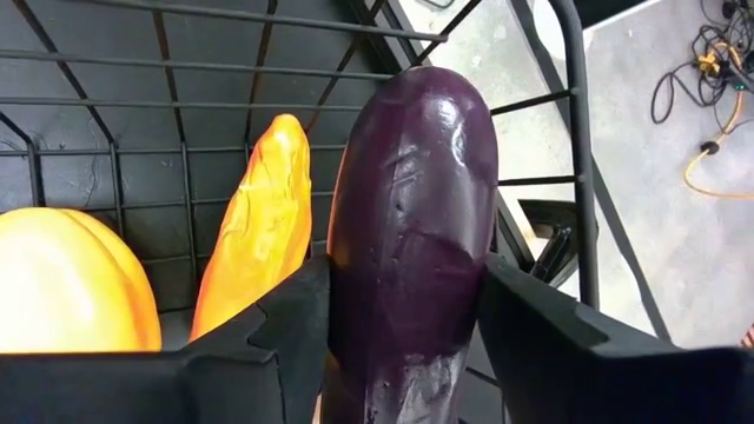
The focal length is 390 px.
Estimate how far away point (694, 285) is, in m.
1.921
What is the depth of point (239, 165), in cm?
19.3
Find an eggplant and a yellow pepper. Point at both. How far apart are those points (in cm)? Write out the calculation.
Eggplant: at (412, 218), depth: about 9.0 cm
Yellow pepper: at (265, 229), depth: about 16.2 cm
Offset in the image plane: about 5.5 cm
Depth offset = 16.2 - 9.0 = 7.2 cm
Total distance = sqrt(offset in the image plane^2 + depth offset^2) = sqrt(5.5^2 + 7.2^2) = 9.1 cm
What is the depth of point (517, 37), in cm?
131.7
